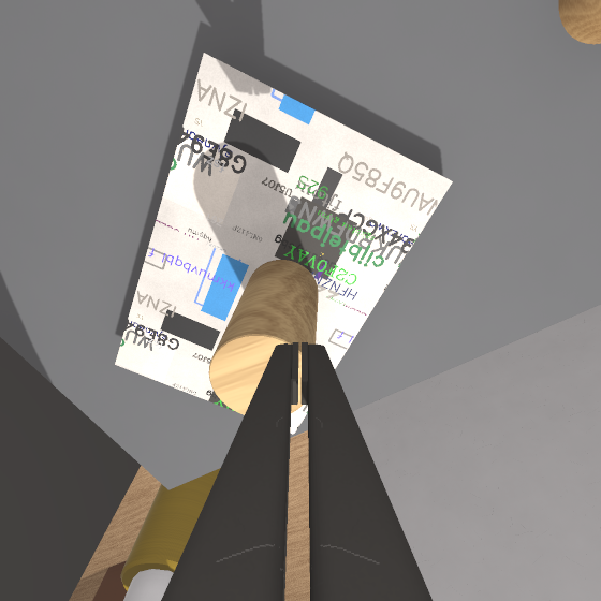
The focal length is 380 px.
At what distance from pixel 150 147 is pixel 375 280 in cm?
15.0

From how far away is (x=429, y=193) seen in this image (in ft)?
0.66

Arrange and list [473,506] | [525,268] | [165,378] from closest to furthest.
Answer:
[525,268]
[165,378]
[473,506]

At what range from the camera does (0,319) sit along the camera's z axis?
27.8 centimetres

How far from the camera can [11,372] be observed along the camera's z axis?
0.37 m

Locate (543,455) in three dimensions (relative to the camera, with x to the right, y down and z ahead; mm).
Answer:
(342, 218, 536)

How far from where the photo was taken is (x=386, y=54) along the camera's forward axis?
0.19 meters

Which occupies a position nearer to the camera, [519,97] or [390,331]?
[519,97]

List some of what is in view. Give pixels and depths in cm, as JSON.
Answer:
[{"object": "cylinder", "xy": [263, 326], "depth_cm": 15.2}, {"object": "book", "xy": [262, 210], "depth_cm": 21.0}]

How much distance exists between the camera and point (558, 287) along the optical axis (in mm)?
239

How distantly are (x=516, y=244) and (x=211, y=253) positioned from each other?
0.18 metres

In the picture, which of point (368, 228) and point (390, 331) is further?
point (390, 331)

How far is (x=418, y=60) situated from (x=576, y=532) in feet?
1.76

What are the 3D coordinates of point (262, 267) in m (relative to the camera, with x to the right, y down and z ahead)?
(-0.022, -0.019, 0.217)

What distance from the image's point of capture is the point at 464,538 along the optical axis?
50.8 centimetres

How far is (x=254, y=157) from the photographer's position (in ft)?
0.65

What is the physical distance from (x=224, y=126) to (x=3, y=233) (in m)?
0.17

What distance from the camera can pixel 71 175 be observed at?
0.23 meters
